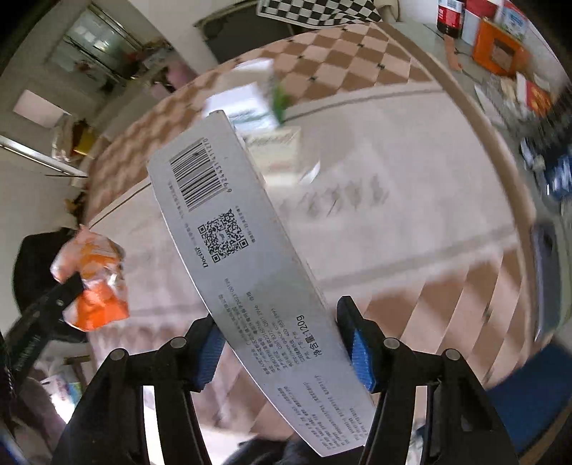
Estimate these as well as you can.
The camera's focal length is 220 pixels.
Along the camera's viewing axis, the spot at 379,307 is 0.20 m out.
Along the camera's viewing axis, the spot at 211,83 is 0.33 m out.
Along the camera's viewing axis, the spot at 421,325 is 0.18 m out.
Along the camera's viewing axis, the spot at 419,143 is 0.20 m out.
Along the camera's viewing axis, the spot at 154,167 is 0.09 m out.
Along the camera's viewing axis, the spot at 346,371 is 0.09 m out.
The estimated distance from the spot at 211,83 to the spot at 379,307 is 0.47 m.
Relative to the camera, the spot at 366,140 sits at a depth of 0.23 m.
